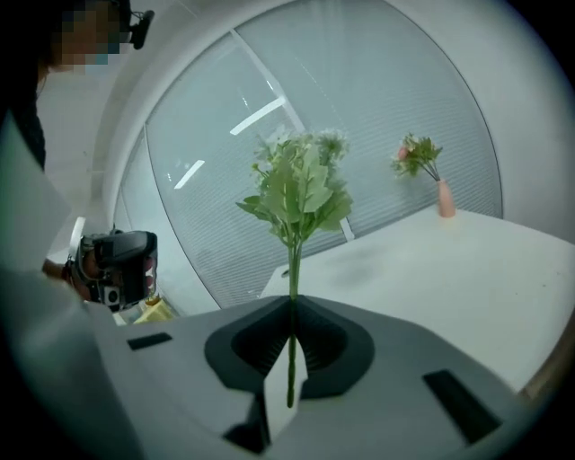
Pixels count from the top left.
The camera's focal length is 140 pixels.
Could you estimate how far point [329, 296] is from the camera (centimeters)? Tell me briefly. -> From the lens, point [329, 296] is about 34.5 cm away.
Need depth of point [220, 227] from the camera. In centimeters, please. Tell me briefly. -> Point [220, 227] appears at a camera distance of 73.3 cm.
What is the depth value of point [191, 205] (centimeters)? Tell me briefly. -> The range from the camera to point [191, 205] is 74.0 cm.
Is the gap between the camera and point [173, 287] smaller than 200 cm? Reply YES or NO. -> YES
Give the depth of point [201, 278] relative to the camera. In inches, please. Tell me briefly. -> Looking through the camera, point [201, 278] is about 35.1 in away.
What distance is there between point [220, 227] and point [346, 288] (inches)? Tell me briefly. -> As the crow flies, point [220, 227] to point [346, 288] is 27.6 in.
